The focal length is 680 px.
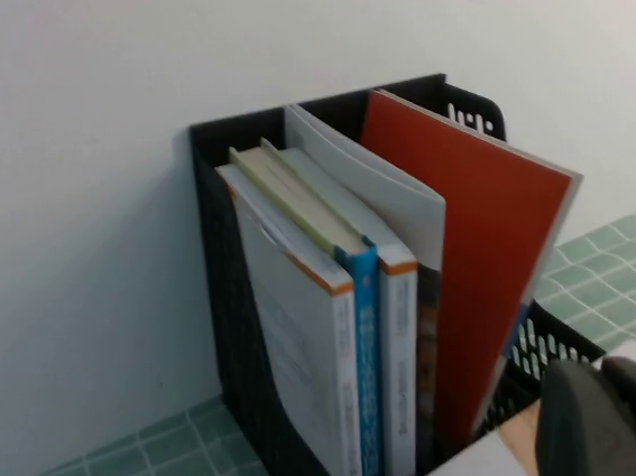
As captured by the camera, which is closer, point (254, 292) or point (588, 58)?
point (254, 292)

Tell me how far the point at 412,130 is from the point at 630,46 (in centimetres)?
39.3

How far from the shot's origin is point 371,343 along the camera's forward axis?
0.419 metres

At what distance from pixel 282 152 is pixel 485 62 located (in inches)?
10.81

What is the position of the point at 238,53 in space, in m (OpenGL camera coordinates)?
(-0.062, 0.145, -0.539)

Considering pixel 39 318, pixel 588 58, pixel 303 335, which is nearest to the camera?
pixel 303 335

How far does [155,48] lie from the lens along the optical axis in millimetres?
502

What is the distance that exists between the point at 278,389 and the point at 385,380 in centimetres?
11.4

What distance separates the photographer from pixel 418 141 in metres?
0.558

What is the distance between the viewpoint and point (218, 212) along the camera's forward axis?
1.740 feet

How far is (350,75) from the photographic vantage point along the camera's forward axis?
0.605 metres

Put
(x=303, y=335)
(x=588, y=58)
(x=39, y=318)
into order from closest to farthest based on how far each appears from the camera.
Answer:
1. (x=303, y=335)
2. (x=39, y=318)
3. (x=588, y=58)

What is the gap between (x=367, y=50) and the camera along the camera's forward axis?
0.603 m

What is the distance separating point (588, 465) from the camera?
8.2 cm

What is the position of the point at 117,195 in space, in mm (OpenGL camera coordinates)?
(-157, 33, -540)

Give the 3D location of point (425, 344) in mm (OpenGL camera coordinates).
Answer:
(71, -71, -450)

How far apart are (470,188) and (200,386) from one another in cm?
34.1

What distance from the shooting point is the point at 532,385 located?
0.634 m

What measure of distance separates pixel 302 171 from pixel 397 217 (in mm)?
100

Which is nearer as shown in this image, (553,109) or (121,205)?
(121,205)

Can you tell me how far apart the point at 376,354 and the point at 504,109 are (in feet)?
1.330

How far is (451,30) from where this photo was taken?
25.26 inches

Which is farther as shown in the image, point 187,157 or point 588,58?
point 588,58
